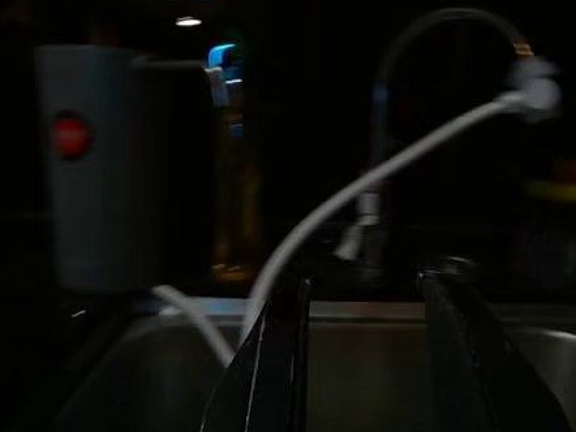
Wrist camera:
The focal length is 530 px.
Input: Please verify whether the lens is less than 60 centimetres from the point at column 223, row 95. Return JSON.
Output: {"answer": true}
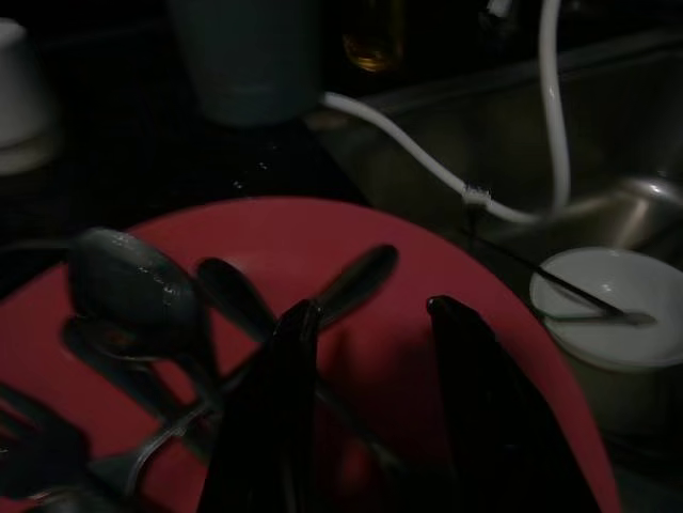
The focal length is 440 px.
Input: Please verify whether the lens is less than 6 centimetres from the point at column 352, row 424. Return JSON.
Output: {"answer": false}
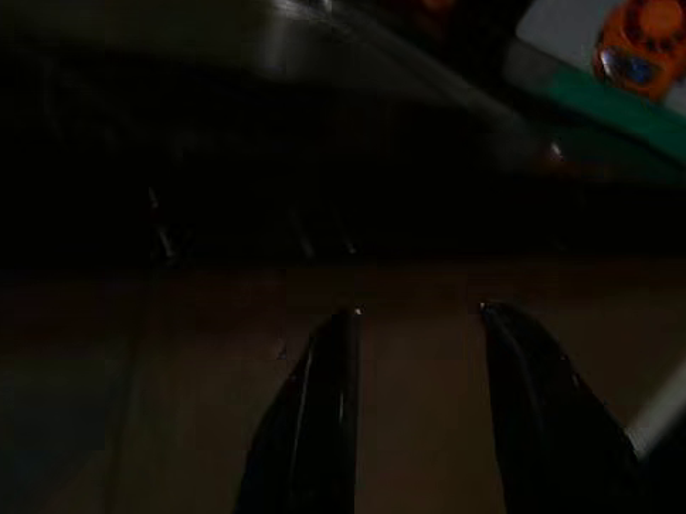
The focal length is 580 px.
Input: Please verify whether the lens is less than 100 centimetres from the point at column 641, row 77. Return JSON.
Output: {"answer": true}
